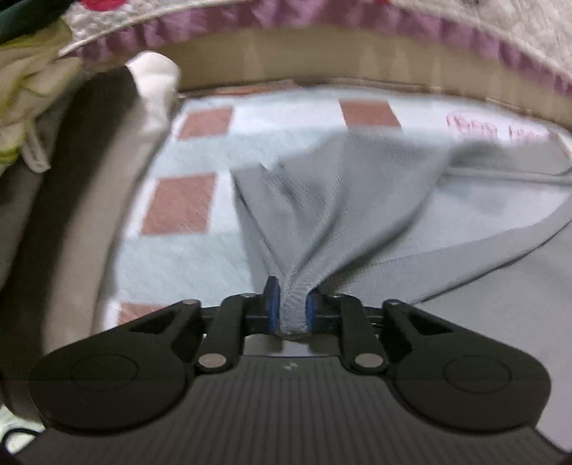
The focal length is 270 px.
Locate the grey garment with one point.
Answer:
(343, 200)

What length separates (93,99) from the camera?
15.6 cm

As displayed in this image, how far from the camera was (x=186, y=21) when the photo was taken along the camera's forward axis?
26.6cm

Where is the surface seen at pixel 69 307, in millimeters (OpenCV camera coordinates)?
(-156, 61, 136)

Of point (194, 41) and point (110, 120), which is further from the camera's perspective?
point (194, 41)

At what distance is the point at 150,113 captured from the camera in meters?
0.238

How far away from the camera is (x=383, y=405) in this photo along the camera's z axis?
0.046m

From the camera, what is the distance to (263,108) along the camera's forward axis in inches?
12.67

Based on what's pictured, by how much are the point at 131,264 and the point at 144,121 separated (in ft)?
0.478

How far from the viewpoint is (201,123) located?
11.56 inches

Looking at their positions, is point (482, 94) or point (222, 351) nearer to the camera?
point (222, 351)

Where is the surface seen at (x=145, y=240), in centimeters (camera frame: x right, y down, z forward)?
(-11.7, 1.6, 19.7)

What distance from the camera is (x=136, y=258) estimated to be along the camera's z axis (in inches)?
7.34

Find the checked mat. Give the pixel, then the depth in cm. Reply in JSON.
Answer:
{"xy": [179, 204], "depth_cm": 22.1}

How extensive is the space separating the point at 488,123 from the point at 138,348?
1.605 feet

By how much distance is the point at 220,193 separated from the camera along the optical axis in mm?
231

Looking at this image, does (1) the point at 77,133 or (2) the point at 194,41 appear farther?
(2) the point at 194,41

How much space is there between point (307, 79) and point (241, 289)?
12.91 inches

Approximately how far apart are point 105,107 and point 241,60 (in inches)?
9.63
